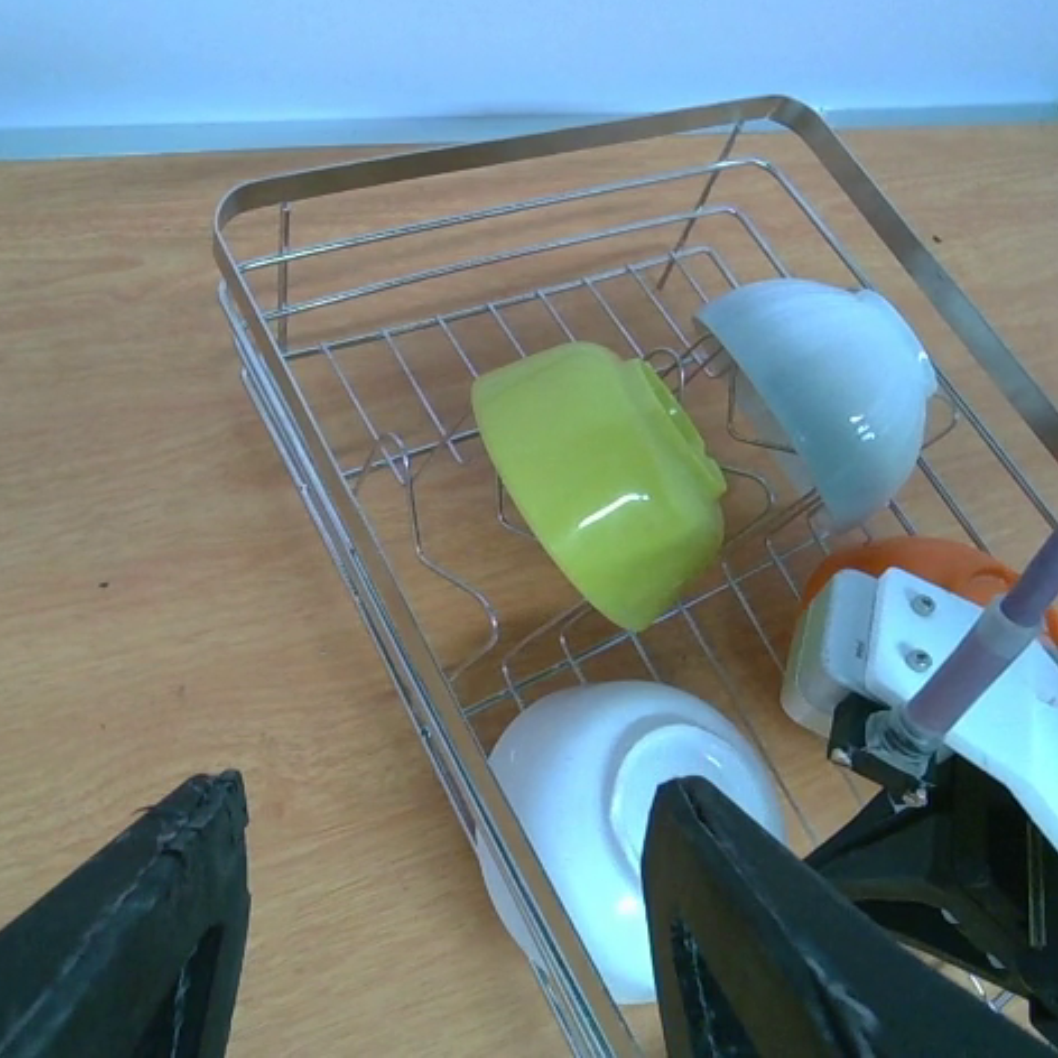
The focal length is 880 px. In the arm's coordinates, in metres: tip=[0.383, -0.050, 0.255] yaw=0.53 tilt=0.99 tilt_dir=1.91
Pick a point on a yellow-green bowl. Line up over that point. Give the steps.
Yellow-green bowl: at (599, 458)
Going straight down, the gripper lands at: (253, 941)
Error right in the picture ~ 0.084 m
Error up in the picture ~ 0.139 m
Picture right, in the arm's axes = (cos(yaw), sin(yaw)) = (cos(0.53), sin(0.53)) = (0.863, 0.506)
Picture up, in the arm's axes = (-sin(yaw), cos(yaw)) = (-0.506, 0.863)
Move = error right * picture right + error up * picture up = 0.084 * (0.863, 0.506) + 0.139 * (-0.506, 0.863) = (0.002, 0.162) m
Goal = tip + move = (0.383, -0.050) + (0.002, 0.162) = (0.385, 0.112) m
Distance to move = sqrt(0.002**2 + 0.162**2) = 0.162 m
Lined up before the move (within 0.02 m)? 0.162 >= 0.02, so no
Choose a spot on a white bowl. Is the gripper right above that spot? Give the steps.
White bowl: at (834, 362)
Going straight down, the gripper lands at: (253, 941)
Error right in the picture ~ 0.186 m
Error up in the picture ~ 0.201 m
Picture right, in the arm's axes = (cos(yaw), sin(yaw)) = (cos(0.53), sin(0.53)) = (0.863, 0.506)
Picture up, in the arm's axes = (-sin(yaw), cos(yaw)) = (-0.506, 0.863)
Move = error right * picture right + error up * picture up = 0.186 * (0.863, 0.506) + 0.201 * (-0.506, 0.863) = (0.059, 0.268) m
Goal = tip + move = (0.383, -0.050) + (0.059, 0.268) = (0.442, 0.218) m
Distance to move = sqrt(0.059**2 + 0.268**2) = 0.274 m
Lined up (within 0.02 m)? 0.274 >= 0.02, so no
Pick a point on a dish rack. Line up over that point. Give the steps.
Dish rack: at (375, 328)
Going straight down, the gripper lands at: (253, 941)
Error right in the picture ~ 0.026 m
Error up in the picture ~ 0.274 m
Picture right, in the arm's axes = (cos(yaw), sin(yaw)) = (cos(0.53), sin(0.53)) = (0.863, 0.506)
Picture up, in the arm's axes = (-sin(yaw), cos(yaw)) = (-0.506, 0.863)
Move = error right * picture right + error up * picture up = 0.026 * (0.863, 0.506) + 0.274 * (-0.506, 0.863) = (-0.116, 0.250) m
Goal = tip + move = (0.383, -0.050) + (-0.116, 0.250) = (0.267, 0.200) m
Distance to move = sqrt((-0.116)**2 + 0.250**2) = 0.276 m
Lined up before the move (within 0.02 m)? 0.276 >= 0.02, so no
